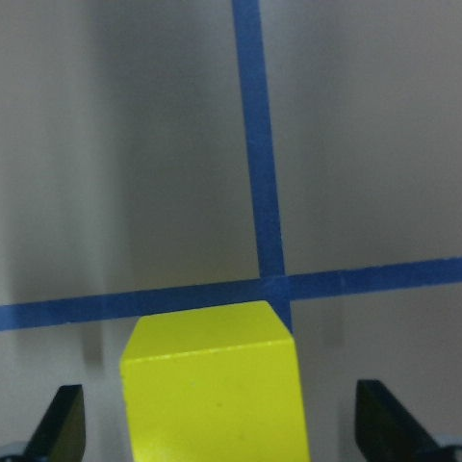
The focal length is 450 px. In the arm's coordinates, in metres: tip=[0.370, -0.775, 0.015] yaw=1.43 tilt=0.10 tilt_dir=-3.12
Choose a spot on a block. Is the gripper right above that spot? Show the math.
Block: pixel (210, 385)
Spot straight below the gripper: (217, 392)
Offset right in the image: about -0.003 m
Offset up in the image: about 0.016 m
Image right, in the arm's axes = (cos(yaw), sin(yaw)) = (cos(1.43), sin(1.43)) = (0.140, 0.990)
Image up, in the arm's axes = (-sin(yaw), cos(yaw)) = (-0.990, 0.140)
Move = offset right * image right + offset up * image up = -0.003 * (0.140, 0.990) + 0.016 * (-0.990, 0.140) = (-0.016, -0.001) m
Goal = tip + move = (0.370, -0.775) + (-0.016, -0.001) = (0.354, -0.776) m
Length of the move = sqrt((-0.016)^2 + (-0.001)^2) = 0.016 m
Lined up (within 0.02 m)? 0.016 < 0.02, so yes
